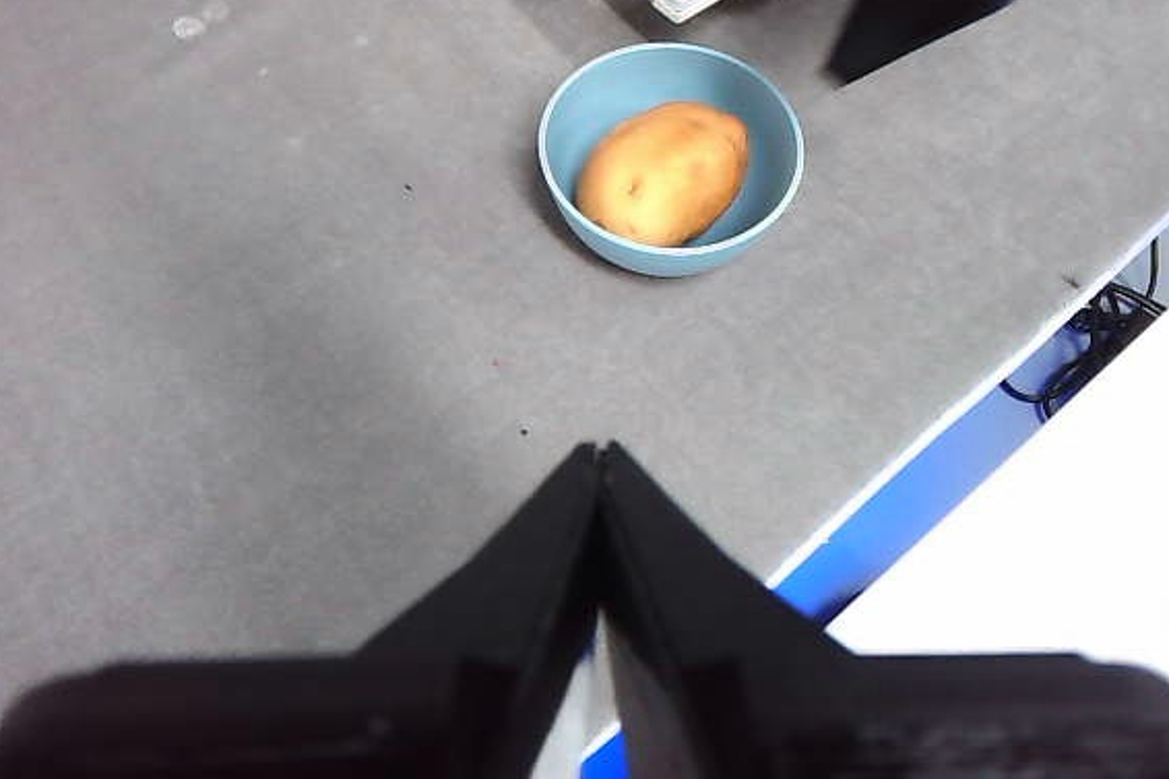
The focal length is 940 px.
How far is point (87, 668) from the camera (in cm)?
36.5
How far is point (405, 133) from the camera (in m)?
0.50
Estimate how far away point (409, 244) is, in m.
0.46
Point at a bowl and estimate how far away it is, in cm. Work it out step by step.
Position in the image: (670, 259)
Opposite edges: (560, 220), (778, 89)
Apparent size = √((778 − 560)² + (220 − 89)²) = 254 px
Physical size ≈ 12.0 cm
Depth = focal length × physical size / apparent size = 940 × 12.0 / 254 = 44.4 cm
